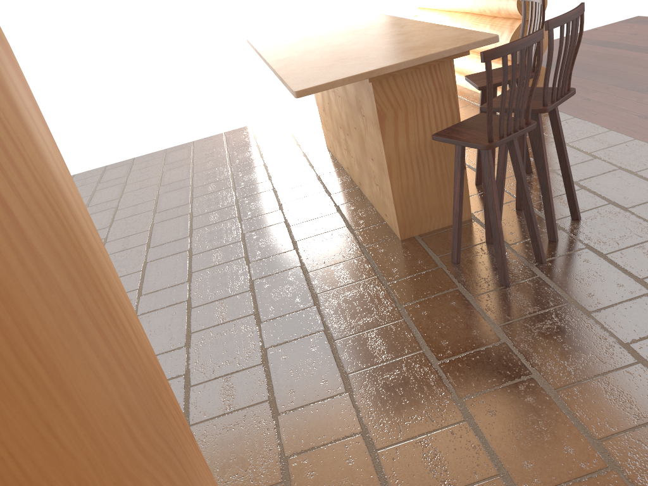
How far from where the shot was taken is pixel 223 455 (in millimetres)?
2550

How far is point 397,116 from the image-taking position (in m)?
3.55

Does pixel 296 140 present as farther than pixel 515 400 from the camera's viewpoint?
Yes

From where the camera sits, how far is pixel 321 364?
2951mm

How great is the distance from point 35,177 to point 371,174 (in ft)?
12.1

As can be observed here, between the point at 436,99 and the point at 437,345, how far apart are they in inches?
62.7

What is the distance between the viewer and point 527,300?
3.03 metres

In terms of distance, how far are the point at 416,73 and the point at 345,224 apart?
1338mm

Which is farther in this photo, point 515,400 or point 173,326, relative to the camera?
point 173,326

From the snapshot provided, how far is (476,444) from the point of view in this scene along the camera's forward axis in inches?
90.2

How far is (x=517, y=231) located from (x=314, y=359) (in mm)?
1645

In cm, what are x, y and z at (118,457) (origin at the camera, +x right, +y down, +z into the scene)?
(-25, 26, 68)

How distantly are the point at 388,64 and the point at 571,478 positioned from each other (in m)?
2.19

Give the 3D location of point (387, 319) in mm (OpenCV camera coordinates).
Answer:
(359, 430, 3168)

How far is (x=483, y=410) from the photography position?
2.44 m

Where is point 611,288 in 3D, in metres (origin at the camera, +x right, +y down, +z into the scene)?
(1.52, 0.24, 2.96)

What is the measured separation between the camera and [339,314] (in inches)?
130

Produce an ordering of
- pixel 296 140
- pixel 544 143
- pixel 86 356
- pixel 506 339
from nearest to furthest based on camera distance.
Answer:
pixel 86 356
pixel 506 339
pixel 544 143
pixel 296 140

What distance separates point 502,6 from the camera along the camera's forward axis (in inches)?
214

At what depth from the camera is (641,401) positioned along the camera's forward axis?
2.29 m

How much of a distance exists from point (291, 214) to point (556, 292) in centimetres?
236

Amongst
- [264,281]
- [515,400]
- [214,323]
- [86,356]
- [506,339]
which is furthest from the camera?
[264,281]

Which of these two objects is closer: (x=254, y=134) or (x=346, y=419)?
(x=346, y=419)
